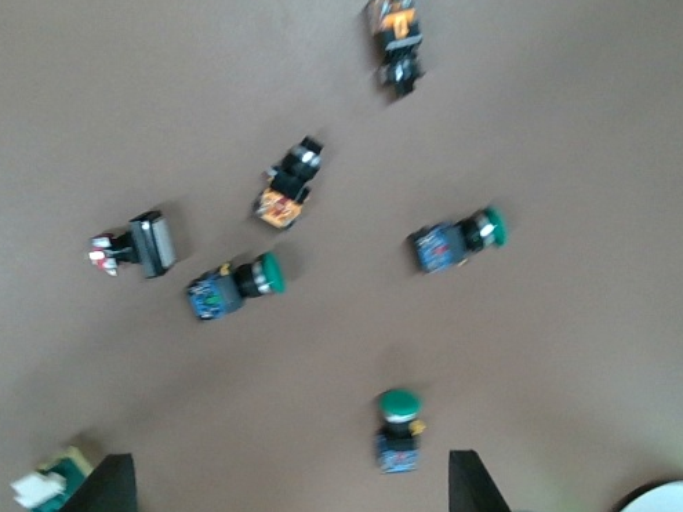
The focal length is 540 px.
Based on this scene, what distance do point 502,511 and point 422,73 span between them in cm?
38.2

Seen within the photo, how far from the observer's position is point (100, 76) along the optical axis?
16.39 inches

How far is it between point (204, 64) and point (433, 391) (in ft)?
1.213

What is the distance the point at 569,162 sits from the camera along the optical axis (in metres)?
0.497

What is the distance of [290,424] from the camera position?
1.708 feet

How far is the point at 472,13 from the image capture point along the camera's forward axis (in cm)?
45.0

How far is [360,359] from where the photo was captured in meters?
0.514

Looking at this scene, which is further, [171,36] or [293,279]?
[293,279]

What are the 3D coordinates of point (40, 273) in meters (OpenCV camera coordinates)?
(-0.257, 0.015, 0.446)

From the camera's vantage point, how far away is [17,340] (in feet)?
1.500

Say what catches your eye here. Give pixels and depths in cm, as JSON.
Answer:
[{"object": "switch", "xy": [55, 486], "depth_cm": 44.7}]

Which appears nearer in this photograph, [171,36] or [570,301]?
[171,36]

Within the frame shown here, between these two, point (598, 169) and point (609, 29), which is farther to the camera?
point (598, 169)

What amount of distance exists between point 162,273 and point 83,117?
0.139 metres

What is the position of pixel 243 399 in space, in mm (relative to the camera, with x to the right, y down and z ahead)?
(-94, 137, 506)

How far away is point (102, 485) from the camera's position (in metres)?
0.127

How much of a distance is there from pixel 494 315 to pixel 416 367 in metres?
0.092

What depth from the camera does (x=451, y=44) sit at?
453mm
